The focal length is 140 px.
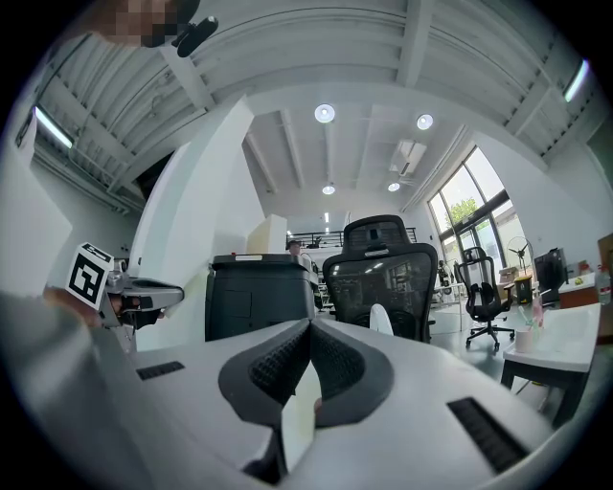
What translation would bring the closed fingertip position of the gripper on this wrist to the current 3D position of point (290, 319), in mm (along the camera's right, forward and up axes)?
(-79, 507, -274)

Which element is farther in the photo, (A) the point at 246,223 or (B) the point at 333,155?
(B) the point at 333,155

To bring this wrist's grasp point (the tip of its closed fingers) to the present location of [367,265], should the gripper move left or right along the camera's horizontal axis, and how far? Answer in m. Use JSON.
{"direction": "right", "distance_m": 0.263}

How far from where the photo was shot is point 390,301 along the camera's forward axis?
58.7cm

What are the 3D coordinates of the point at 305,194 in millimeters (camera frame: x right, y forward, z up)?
(-232, 6788, 2525)

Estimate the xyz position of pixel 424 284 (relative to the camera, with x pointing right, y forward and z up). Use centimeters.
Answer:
(49.9, 52.5, -16.5)

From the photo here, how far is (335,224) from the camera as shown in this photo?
21.316 feet

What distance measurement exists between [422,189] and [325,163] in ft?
13.646

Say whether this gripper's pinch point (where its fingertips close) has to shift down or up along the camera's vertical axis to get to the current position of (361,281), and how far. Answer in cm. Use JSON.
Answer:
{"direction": "down", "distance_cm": 10.7}

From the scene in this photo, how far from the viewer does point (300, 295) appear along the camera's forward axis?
0.672 metres

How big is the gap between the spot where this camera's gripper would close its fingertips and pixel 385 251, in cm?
54.8

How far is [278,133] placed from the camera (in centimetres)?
445.8

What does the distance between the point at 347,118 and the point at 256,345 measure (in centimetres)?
566.5

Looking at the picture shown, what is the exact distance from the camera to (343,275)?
664mm

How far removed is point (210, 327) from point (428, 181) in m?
6.819

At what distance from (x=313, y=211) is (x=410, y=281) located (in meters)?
6.315

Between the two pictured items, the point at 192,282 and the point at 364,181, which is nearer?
the point at 192,282

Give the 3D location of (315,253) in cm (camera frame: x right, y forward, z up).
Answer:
(23.1, 580.1, -25.3)

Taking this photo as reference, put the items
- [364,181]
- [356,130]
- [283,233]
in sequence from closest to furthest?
[283,233] → [356,130] → [364,181]

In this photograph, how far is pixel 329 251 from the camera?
5.743 m

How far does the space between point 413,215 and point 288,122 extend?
630.4cm

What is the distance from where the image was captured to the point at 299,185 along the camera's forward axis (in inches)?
266.43

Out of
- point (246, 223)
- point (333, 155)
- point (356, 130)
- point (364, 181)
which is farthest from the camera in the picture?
point (364, 181)

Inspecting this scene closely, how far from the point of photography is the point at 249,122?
3.188 ft

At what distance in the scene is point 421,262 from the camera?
52.7cm

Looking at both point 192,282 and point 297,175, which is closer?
point 192,282

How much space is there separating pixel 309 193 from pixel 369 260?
6.700 m
